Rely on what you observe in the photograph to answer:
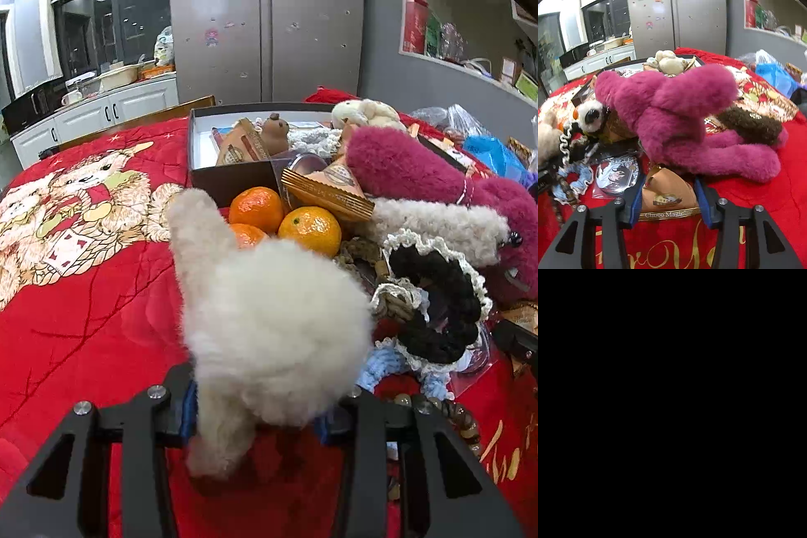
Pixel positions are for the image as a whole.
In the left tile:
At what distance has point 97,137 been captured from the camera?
0.386 metres

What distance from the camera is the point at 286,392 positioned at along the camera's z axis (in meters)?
0.062

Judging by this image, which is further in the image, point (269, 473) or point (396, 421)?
point (269, 473)

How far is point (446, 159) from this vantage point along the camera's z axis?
225 mm

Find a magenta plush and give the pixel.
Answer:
(468, 195)

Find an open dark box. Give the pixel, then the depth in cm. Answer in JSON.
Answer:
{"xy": [235, 180], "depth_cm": 18.7}

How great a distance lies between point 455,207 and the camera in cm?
10.7

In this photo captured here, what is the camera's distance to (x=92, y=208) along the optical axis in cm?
20.8

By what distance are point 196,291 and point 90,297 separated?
11.6 cm

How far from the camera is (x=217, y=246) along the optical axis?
0.082 m

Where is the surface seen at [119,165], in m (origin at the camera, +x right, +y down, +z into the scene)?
(-0.193, -0.137, 0.271)

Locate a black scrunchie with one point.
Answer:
(441, 306)

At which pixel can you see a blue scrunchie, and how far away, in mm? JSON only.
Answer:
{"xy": [379, 366], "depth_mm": 109}

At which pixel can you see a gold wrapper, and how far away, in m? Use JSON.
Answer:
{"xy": [328, 192], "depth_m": 0.149}

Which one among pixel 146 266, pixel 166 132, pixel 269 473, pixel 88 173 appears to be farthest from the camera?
pixel 166 132

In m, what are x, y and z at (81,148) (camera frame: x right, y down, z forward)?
(-0.362, -0.242, 0.356)

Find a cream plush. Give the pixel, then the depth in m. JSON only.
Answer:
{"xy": [270, 327], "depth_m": 0.063}

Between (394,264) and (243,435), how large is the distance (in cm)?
10.7

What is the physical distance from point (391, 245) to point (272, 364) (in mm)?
92

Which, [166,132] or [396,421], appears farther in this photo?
[166,132]

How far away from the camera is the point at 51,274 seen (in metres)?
0.151

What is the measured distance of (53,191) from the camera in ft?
0.802
